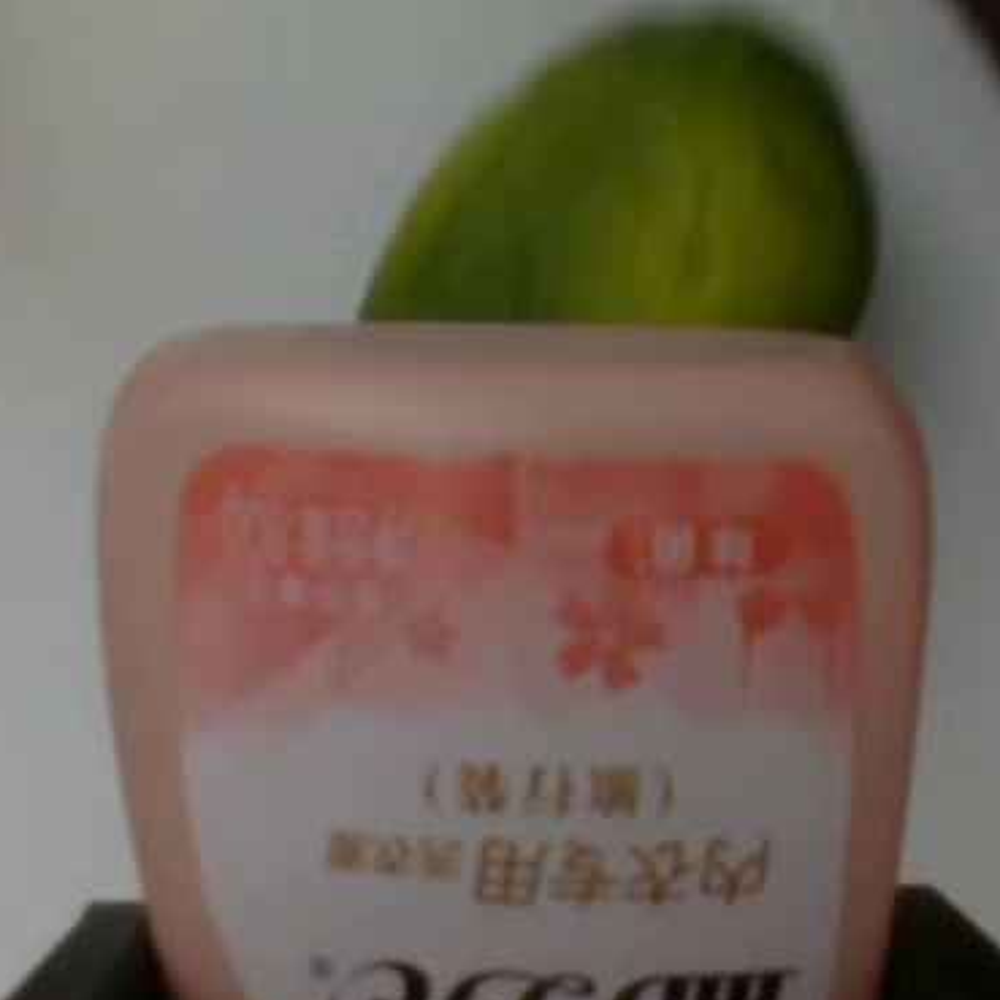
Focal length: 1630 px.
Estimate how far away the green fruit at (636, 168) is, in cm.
23.4
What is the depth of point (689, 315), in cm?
22.2
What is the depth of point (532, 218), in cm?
22.2
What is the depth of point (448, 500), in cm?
8.7
